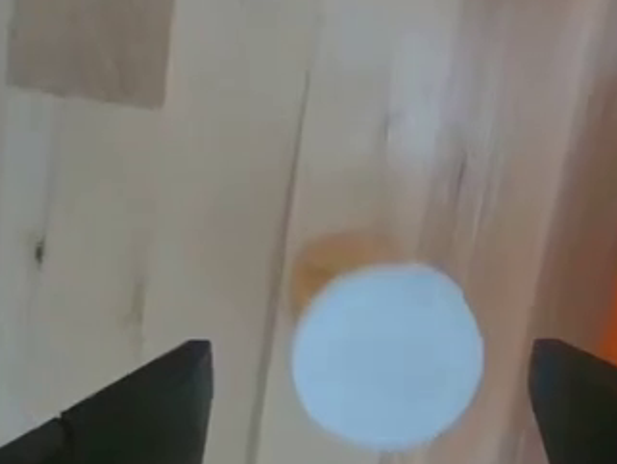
how wide is the white cap @ (385, 351), more than 9 cm?
Answer: nope
